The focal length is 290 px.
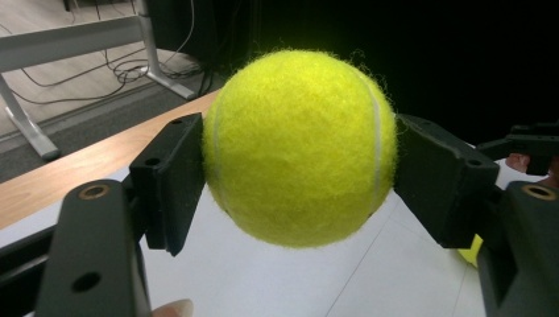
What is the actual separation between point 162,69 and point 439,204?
2.220m

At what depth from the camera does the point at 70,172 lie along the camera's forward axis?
37.7 centimetres

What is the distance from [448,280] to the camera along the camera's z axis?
0.292 metres

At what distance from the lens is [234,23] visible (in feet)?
5.194

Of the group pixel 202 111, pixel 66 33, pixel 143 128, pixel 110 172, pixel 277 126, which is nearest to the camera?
pixel 277 126

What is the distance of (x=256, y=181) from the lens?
82 millimetres

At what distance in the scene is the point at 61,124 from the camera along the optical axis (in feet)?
4.819

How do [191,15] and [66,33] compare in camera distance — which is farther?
[191,15]

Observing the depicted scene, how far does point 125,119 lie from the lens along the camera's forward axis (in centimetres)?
156.1

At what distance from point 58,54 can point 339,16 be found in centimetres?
138.9

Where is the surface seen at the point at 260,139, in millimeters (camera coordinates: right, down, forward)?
(-5, -5, 79)

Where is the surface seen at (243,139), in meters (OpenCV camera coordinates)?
(-0.010, -0.005, 0.082)

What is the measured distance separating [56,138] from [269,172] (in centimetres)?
170.1

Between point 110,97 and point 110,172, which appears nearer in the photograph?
point 110,172

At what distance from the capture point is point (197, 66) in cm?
210.3

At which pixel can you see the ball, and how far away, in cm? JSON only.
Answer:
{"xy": [299, 148], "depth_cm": 7.8}

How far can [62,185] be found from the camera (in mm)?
358

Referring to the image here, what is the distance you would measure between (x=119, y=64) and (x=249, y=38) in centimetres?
113.2
